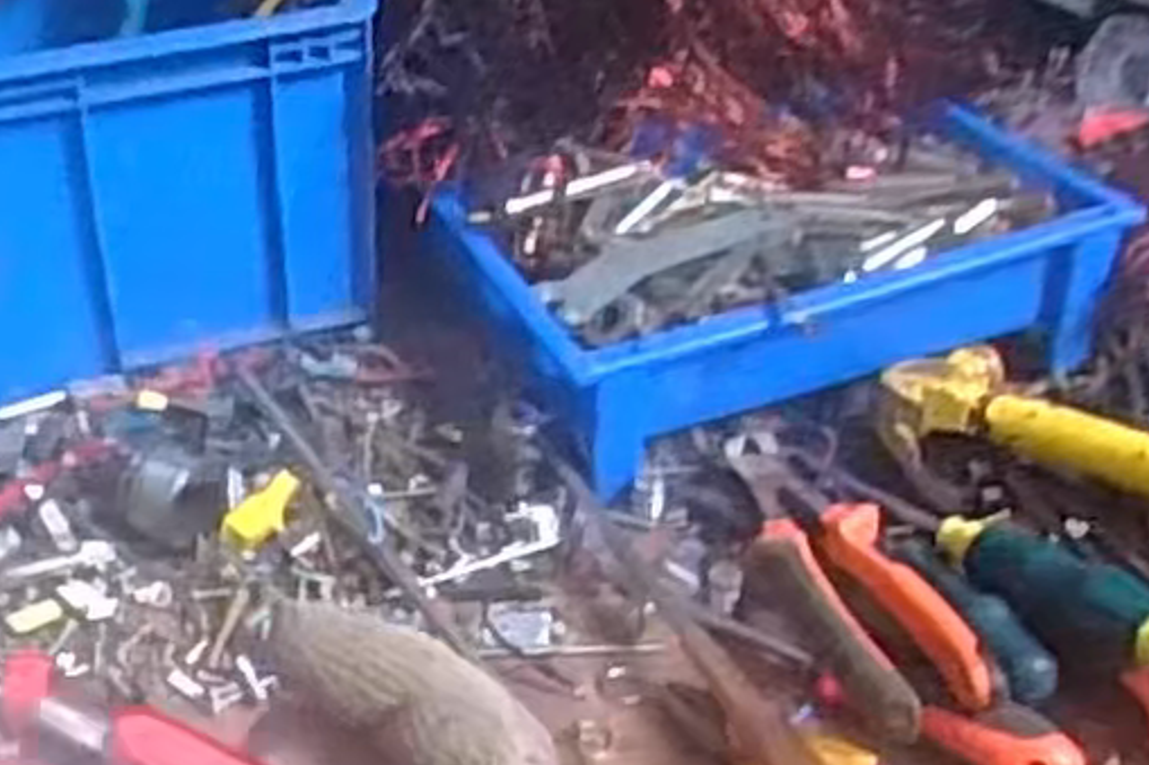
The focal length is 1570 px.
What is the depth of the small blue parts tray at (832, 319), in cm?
79.5
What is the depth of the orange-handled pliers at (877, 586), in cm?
65.6
